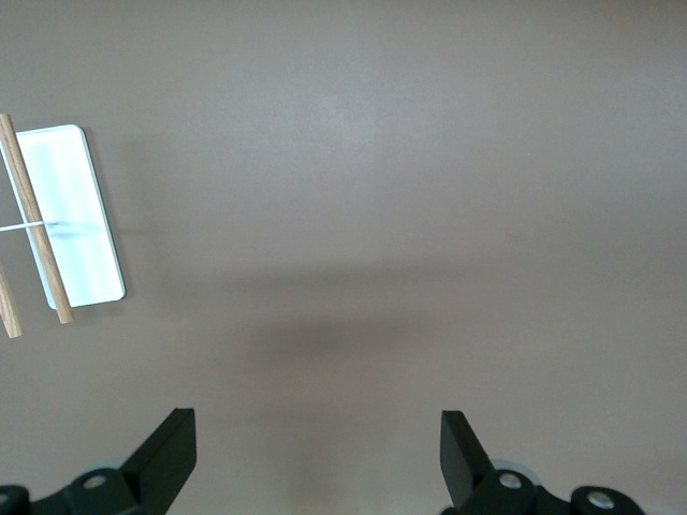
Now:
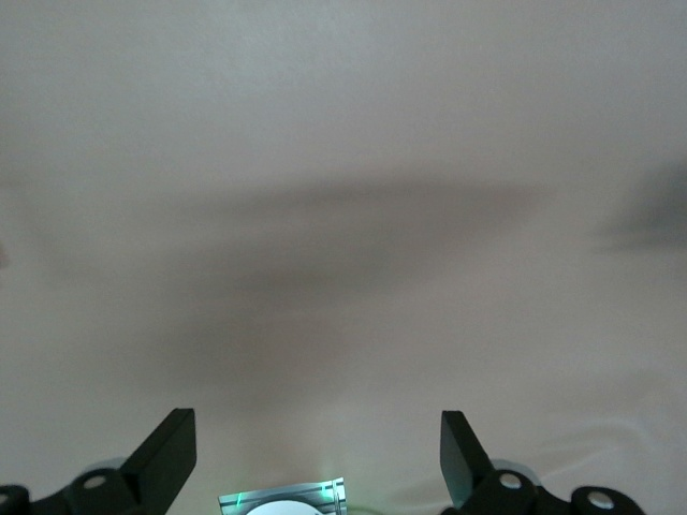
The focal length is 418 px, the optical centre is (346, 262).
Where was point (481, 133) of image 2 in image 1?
[529, 221]
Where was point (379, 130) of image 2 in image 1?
[444, 212]
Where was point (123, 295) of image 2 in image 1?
[216, 331]
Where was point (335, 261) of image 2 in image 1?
[397, 318]
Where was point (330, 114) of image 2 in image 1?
[405, 197]
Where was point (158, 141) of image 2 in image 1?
[267, 207]
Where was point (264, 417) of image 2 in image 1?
[316, 460]
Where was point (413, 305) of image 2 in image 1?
[462, 365]
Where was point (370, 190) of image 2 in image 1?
[433, 260]
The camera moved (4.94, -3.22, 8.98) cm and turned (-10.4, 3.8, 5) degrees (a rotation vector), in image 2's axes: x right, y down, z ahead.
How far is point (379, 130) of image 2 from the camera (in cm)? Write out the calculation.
In image 1: (444, 212)
Lens distortion: small
With the camera's turn undone = (444, 212) rotated by (10.4, -3.8, -5) degrees = (410, 126)
Shift in x = 410 - 379 = 31 px
Pixels from centre = 410 - 346 = 64 px
Depth = (focal length * move right - pixels from centre * move ahead) / shift = (418 * 4.94 - 64 * 8.98) / 31 = (2064.92 - 574.72) / 31 = 1490.2 / 31 = 48.1 cm
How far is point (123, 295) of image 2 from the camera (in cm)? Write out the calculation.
In image 1: (216, 331)
Lens distortion: small
With the camera's turn undone = (216, 331) rotated by (10.4, -3.8, -5) degrees = (191, 268)
Shift in x = 191 - 123 = 68 px
Pixels from centre = 191 - 346 = -155 px
Depth = (focal length * move right - pixels from centre * move ahead) / shift = (418 * 4.94 - (-155) * 8.98) / 68 = (2064.92 - (-1391.9)) / 68 = 3456.82 / 68 = 50.8 cm
